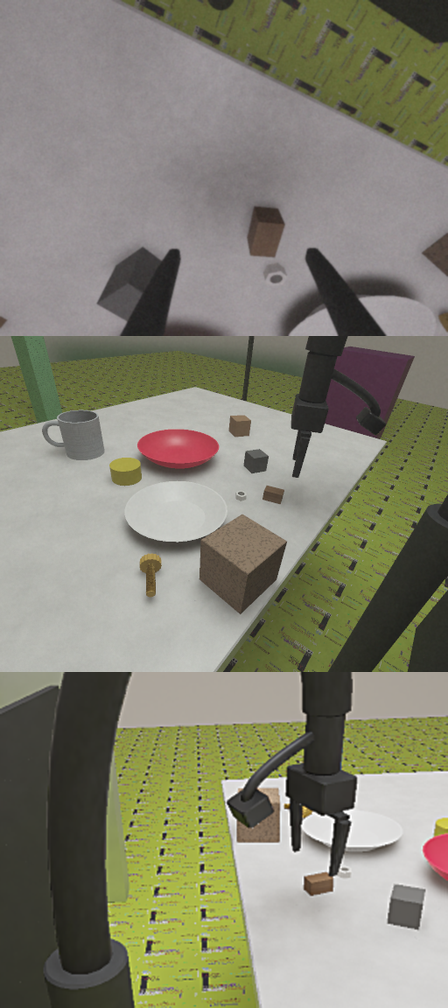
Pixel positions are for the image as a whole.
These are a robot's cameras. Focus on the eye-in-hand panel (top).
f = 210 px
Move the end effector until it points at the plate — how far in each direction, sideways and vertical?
Right: 6.9 inches, then down: 6.3 inches.
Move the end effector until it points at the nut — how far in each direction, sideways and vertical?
Right: 1.5 inches, then down: 3.2 inches.
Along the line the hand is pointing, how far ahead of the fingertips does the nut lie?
2.1 inches.
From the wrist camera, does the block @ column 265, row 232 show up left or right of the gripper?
Right.
